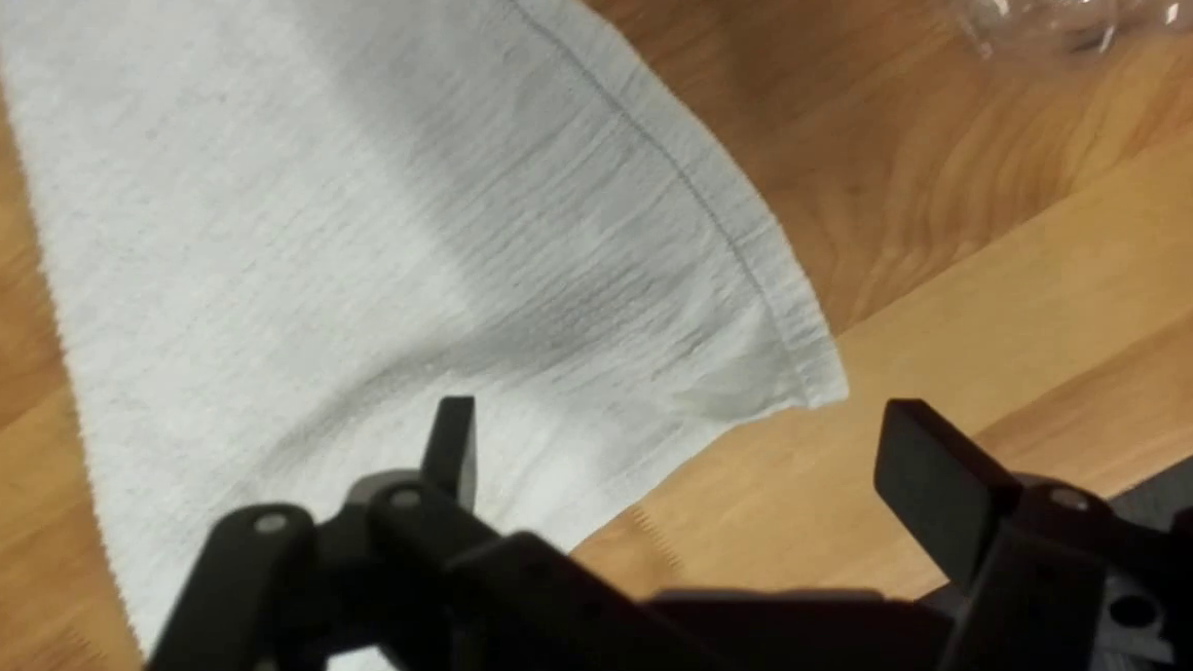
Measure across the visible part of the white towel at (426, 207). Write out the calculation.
True size ≈ 22.5 cm
Edges: (53, 298), (712, 138)
Size in the image = √((712 - 53)² + (298 - 138)²) = 678 px
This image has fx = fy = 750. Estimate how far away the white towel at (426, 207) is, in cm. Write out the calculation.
Distance = focal length × true size / size in the image = 750 × 22.5 / 678 = 24.9 cm
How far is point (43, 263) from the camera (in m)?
0.246
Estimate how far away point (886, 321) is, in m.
0.287
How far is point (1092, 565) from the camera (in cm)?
9.3
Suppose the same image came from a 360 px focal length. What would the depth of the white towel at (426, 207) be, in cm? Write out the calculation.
Distance = focal length × true size / size in the image = 360 × 22.5 / 678 = 11.9 cm
